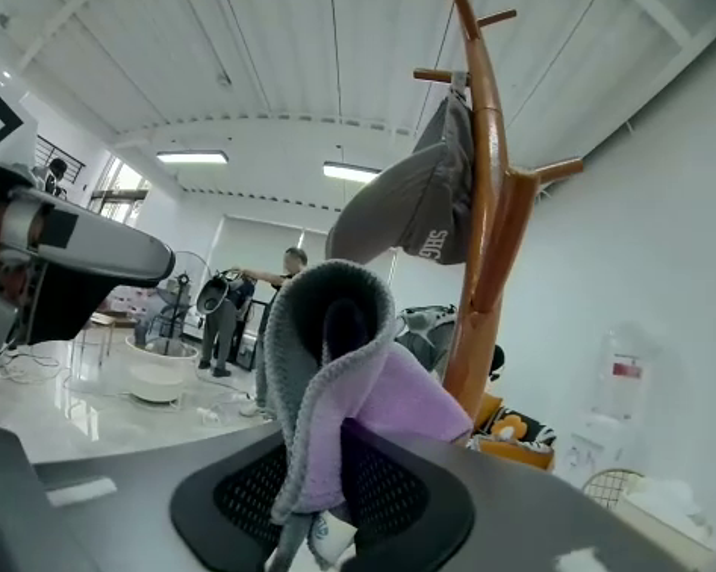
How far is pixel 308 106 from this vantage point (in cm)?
184.3

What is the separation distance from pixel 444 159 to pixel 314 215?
12.998 feet

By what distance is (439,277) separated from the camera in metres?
3.76

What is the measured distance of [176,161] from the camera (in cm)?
227.3

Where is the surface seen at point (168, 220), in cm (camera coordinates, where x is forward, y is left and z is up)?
(377.5, 384.3, 147.2)

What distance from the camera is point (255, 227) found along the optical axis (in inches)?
156.22

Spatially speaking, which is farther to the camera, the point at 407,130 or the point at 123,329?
the point at 123,329

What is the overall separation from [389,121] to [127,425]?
3.10 m

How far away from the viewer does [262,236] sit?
394.8 cm

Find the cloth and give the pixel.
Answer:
[351,386]

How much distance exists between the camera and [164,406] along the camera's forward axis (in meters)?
1.26

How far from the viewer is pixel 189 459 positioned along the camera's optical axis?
50 millimetres

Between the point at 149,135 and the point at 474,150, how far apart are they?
12.924ft

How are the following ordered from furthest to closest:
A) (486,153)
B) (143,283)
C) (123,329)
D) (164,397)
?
1. (123,329)
2. (164,397)
3. (486,153)
4. (143,283)

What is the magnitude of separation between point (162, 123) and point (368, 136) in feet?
8.48

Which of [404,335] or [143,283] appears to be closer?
[143,283]

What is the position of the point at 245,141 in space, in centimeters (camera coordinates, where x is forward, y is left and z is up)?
(236.5, 129.5, 178.6)

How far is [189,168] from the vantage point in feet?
9.86
